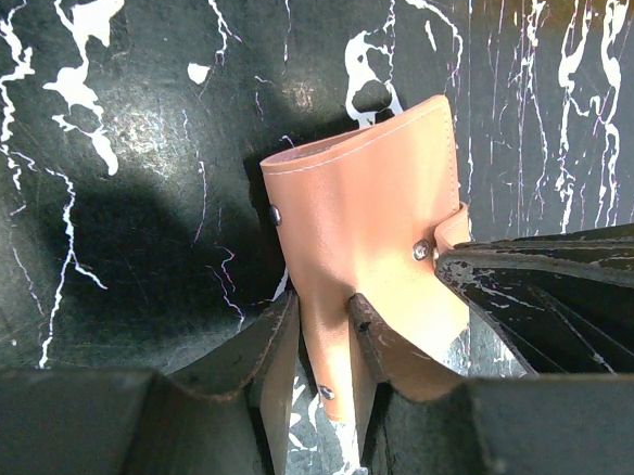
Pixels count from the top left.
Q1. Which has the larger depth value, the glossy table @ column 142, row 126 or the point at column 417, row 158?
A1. Between the glossy table @ column 142, row 126 and the point at column 417, row 158, the more distant from the lens is the point at column 417, row 158.

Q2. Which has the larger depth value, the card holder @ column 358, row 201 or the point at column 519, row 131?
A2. Between the card holder @ column 358, row 201 and the point at column 519, row 131, the more distant from the lens is the point at column 519, row 131.

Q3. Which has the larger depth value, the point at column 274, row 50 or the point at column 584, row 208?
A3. Between the point at column 274, row 50 and the point at column 584, row 208, the more distant from the lens is the point at column 584, row 208.

